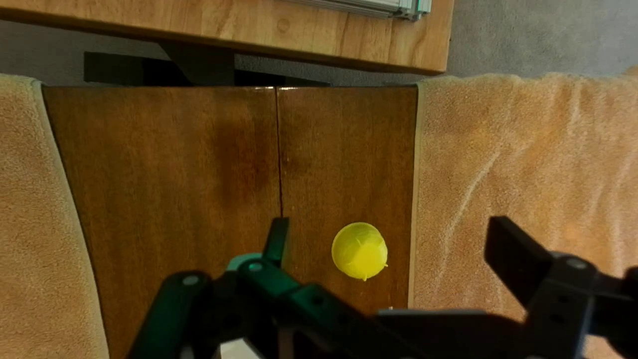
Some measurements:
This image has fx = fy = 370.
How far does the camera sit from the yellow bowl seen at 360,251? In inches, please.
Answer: 14.2
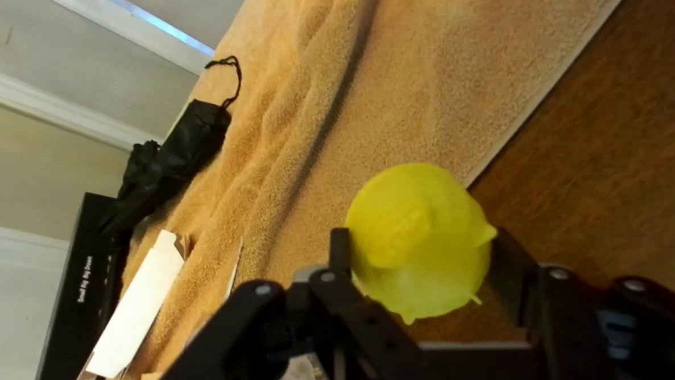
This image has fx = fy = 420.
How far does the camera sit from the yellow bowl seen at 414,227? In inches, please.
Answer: 5.6
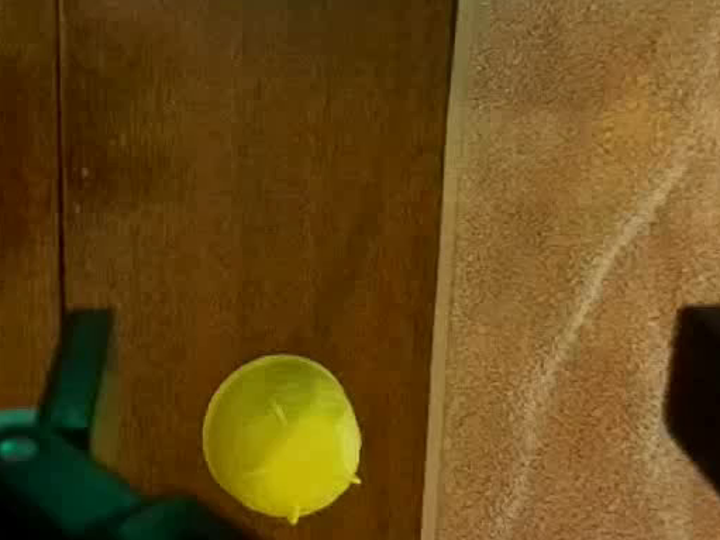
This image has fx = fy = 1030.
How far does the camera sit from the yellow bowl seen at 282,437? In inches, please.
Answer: 14.4
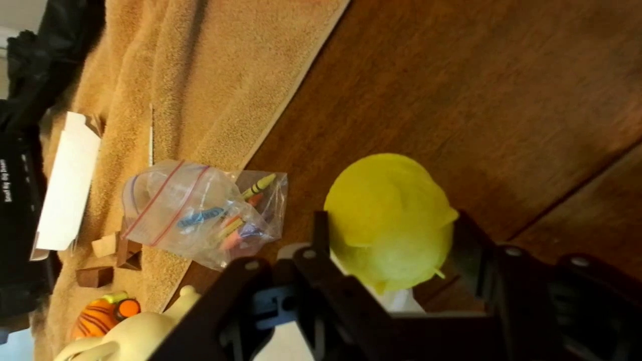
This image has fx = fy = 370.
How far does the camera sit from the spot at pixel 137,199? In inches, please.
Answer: 10.9
